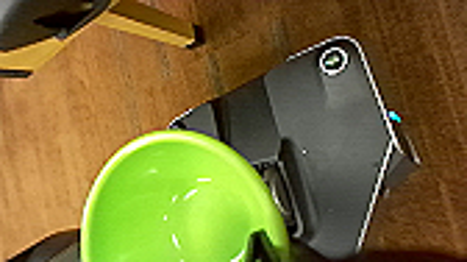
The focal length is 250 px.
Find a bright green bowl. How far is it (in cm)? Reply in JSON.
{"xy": [179, 204], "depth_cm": 16.9}
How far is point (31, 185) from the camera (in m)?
2.514
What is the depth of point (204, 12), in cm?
107.6
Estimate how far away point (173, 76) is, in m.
1.221
